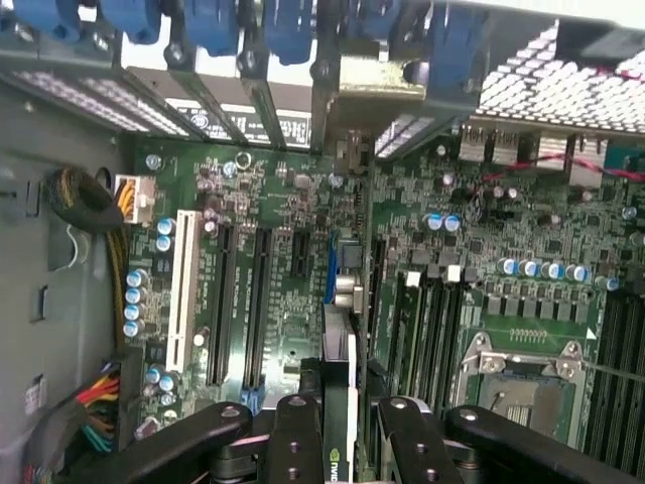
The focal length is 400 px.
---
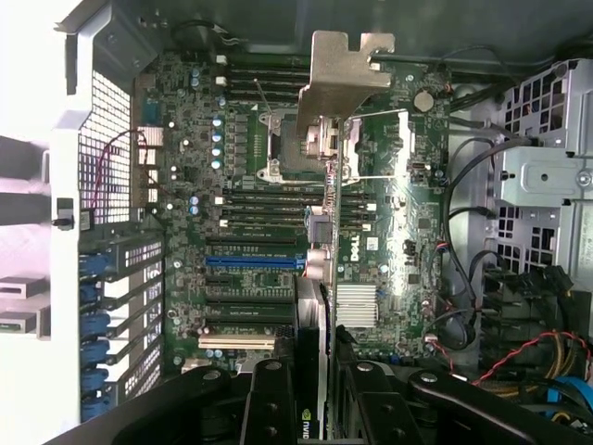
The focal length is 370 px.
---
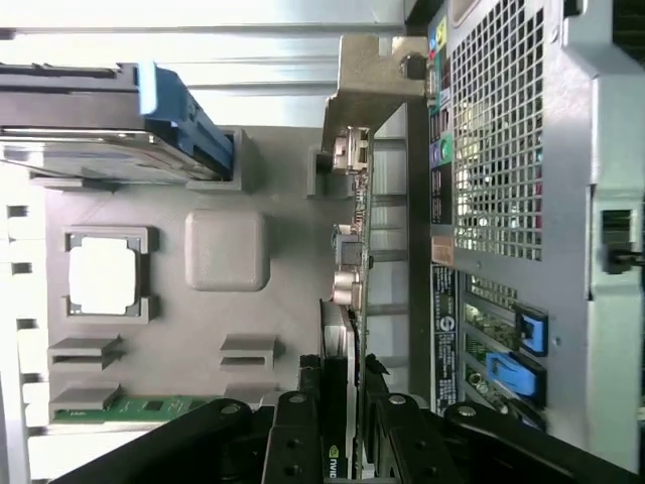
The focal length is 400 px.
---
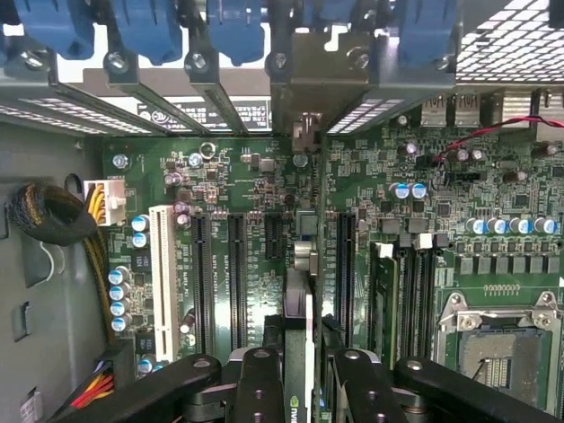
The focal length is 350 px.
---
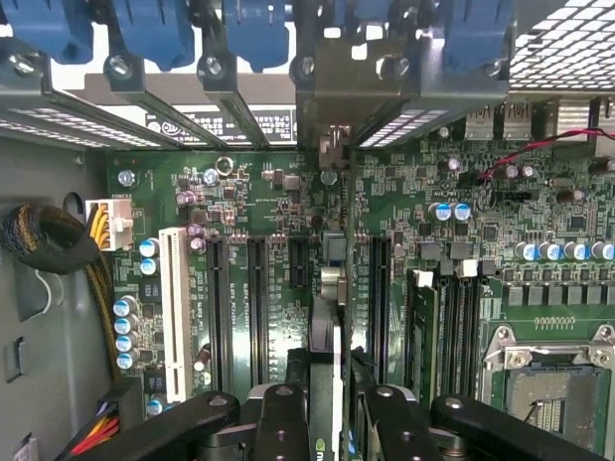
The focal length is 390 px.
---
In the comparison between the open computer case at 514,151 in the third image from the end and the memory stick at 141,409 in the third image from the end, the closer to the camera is the open computer case.
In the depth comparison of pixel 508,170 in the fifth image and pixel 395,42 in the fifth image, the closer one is pixel 395,42 in the fifth image.
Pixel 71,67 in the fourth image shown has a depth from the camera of 8.9 centimeters.
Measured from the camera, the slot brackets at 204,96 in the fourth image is 10.4 centimeters away.
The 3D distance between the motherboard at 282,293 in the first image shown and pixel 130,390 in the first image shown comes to 9.5 centimeters.
